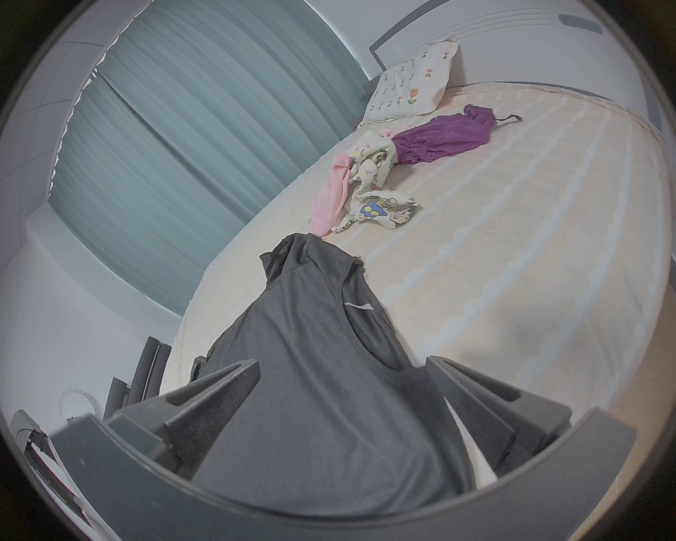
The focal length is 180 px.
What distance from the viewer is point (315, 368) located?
21.2 centimetres

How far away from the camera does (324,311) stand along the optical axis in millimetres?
262

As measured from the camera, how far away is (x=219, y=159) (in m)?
1.181

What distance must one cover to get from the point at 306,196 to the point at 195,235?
1494 millimetres

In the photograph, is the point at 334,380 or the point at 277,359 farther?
the point at 277,359

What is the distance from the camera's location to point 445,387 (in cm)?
7.0

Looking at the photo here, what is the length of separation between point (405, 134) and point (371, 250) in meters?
0.279

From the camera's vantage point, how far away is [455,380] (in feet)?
0.206

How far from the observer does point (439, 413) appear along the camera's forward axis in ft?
0.363

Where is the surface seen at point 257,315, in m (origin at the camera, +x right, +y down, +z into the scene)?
(-0.172, 0.096, 0.367)

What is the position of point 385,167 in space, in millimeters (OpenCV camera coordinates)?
(92, -198, 317)

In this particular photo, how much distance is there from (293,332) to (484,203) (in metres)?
0.339

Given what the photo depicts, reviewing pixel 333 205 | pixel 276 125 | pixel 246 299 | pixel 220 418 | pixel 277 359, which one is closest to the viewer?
pixel 220 418

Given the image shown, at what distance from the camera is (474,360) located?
0.126m

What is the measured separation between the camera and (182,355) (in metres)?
0.584

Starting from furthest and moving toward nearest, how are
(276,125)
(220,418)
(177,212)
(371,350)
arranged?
(177,212) > (276,125) > (371,350) > (220,418)

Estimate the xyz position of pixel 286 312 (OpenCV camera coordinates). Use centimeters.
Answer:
(-8.9, 7.3, 31.0)

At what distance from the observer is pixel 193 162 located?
3.684 feet

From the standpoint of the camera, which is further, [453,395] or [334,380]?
[334,380]

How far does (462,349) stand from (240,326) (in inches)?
16.74

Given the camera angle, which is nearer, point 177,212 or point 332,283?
point 332,283

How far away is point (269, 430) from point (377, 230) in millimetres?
348

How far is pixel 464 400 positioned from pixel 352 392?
0.141 m
